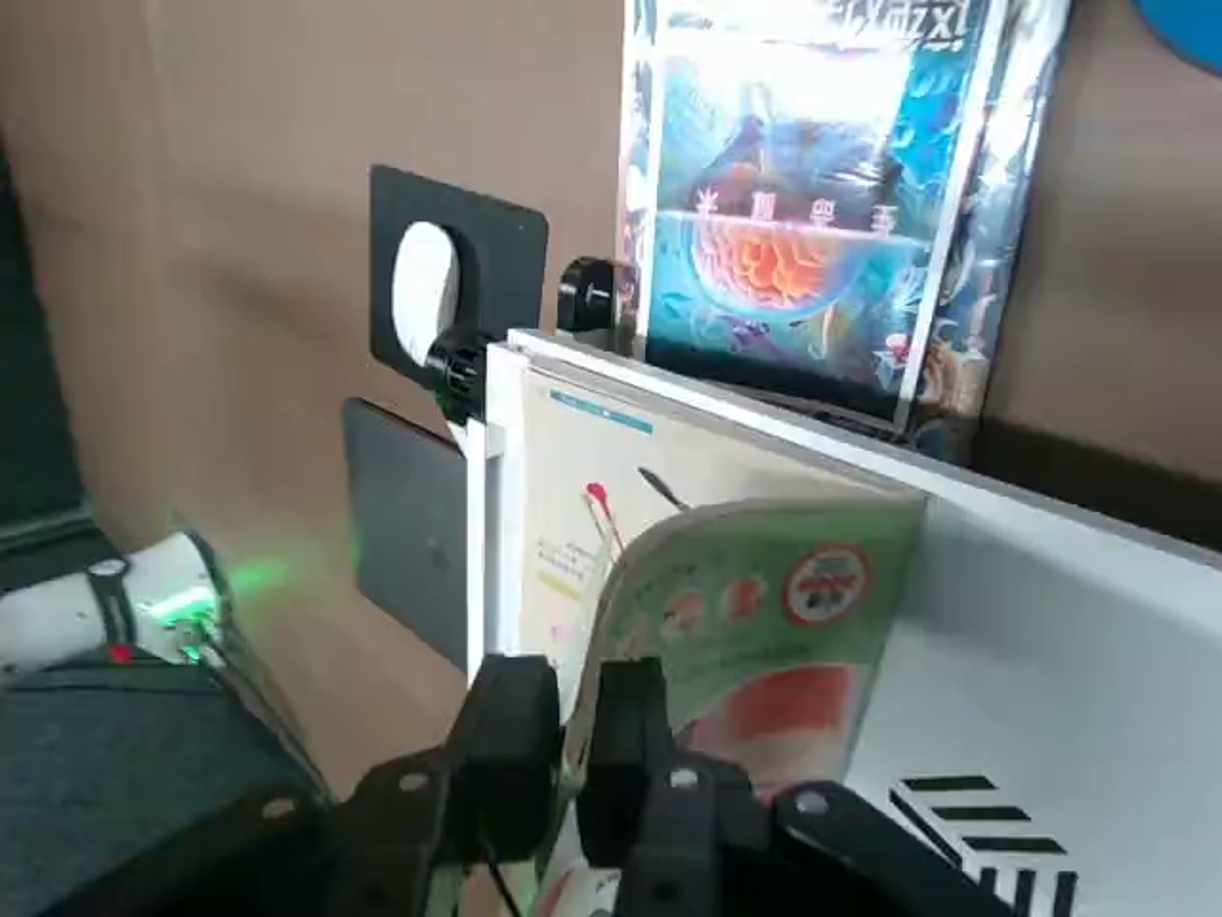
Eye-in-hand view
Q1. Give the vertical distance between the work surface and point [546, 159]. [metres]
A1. about 0.000 m

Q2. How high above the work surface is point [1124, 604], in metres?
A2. about 0.117 m

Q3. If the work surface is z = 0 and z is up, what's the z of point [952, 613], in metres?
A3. about 0.115 m

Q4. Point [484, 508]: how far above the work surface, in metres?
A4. about 0.128 m

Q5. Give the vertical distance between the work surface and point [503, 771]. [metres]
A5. about 0.286 m

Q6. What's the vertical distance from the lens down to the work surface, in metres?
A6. about 0.342 m

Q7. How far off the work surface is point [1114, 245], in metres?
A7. about 0.000 m

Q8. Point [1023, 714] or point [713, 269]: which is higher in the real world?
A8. point [1023, 714]

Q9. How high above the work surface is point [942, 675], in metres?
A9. about 0.115 m

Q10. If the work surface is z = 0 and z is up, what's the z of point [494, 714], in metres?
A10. about 0.279 m

